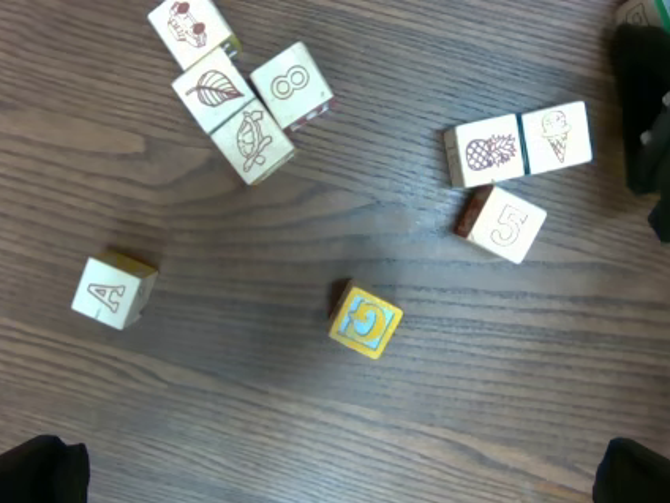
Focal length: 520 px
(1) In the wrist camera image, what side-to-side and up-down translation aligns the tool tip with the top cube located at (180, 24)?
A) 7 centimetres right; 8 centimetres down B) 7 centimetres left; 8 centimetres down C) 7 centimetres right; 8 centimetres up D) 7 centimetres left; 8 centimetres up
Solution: D
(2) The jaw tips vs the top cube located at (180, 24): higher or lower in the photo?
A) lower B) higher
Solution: A
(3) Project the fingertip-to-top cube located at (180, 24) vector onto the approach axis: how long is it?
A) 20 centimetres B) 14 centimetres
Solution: A
